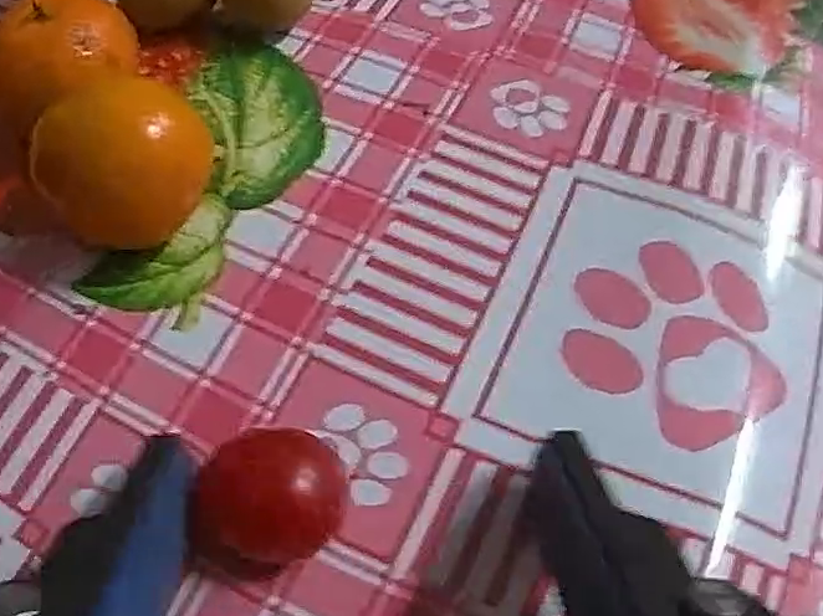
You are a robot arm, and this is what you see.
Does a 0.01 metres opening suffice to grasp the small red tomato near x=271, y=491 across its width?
Nope
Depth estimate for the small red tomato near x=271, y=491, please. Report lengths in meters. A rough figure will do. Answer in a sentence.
From where the picture was taken, the small red tomato near x=271, y=491 is about 0.11 metres away.
